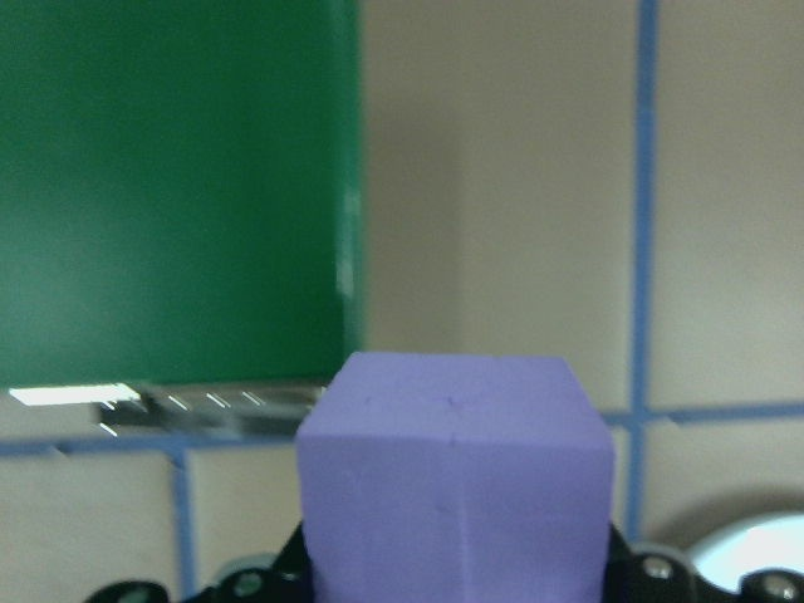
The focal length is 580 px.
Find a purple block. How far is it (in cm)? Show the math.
Pixel: (455, 484)
Edges: (299, 478), (612, 478)
Size in pixels = 612 - 299 = 313 px
Physical size ≈ 6.0 cm
Distance = focal length × physical size / size in pixels = 580 × 6.0 / 313 = 11.1 cm
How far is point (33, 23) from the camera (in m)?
0.204
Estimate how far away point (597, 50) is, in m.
0.281
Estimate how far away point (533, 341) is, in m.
0.301
